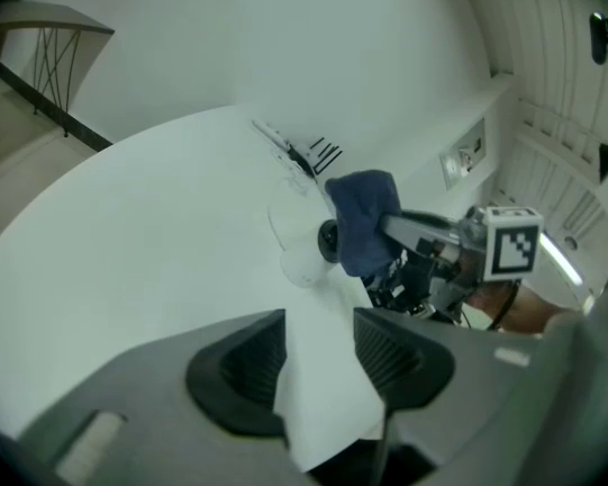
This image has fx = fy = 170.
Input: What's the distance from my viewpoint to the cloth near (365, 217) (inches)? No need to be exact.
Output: 8 inches.
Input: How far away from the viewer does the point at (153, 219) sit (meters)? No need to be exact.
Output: 0.15 meters.
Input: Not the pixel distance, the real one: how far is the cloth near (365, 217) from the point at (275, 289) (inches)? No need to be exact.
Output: 6 inches.
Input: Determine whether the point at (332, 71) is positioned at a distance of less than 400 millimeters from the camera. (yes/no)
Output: No.
